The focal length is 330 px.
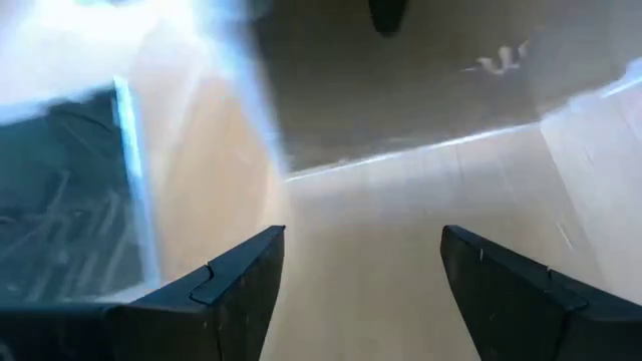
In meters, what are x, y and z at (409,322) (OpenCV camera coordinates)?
(0.032, 0.052, 0.121)

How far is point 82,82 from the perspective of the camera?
19.2cm

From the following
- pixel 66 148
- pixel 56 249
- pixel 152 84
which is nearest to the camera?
pixel 56 249

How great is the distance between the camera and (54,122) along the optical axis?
0.171 meters

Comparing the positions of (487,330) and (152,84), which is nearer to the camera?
(487,330)

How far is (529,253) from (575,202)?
0.038 m

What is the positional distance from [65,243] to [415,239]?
14.8 centimetres

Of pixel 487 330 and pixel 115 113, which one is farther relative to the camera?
pixel 115 113

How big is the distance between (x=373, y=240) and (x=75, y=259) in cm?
12.3

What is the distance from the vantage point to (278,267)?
0.323ft

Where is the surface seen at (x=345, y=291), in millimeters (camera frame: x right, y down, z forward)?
(8, 42, 127)

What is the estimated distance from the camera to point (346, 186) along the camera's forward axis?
0.502 feet

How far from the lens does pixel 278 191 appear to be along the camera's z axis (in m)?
0.151

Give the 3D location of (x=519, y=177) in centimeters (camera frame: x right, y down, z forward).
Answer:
(9.4, -0.3, 15.5)

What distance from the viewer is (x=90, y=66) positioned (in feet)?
0.655

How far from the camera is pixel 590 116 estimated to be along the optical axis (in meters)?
0.176

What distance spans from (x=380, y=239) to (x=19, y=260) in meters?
0.148

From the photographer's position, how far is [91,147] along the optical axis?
0.530 feet

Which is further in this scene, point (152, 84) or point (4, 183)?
point (152, 84)

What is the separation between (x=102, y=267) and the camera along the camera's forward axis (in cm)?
12.9

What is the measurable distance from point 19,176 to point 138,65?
0.090 metres

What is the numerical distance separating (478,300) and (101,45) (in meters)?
0.257

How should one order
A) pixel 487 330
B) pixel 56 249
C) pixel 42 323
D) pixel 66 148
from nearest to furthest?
pixel 42 323, pixel 487 330, pixel 56 249, pixel 66 148
